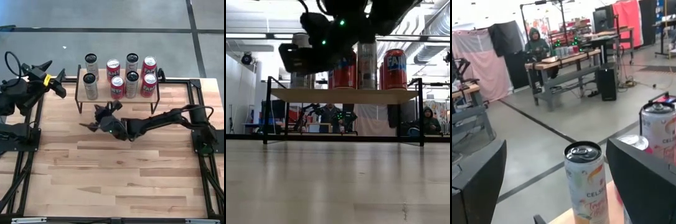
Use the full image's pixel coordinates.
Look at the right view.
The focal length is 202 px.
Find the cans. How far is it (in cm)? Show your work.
Location: (587, 180)
Edge pixels: (568, 185), (605, 181)
Size in the image = √((605 − 568)² + (185 − 181)²) = 37 px
True size ≈ 5.3 cm
Depth = focal length × true size / size in the image = 202 × 5.3 / 37 = 28.9 cm
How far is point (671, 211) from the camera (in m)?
0.062
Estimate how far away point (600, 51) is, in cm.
371.6
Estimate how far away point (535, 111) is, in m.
3.888
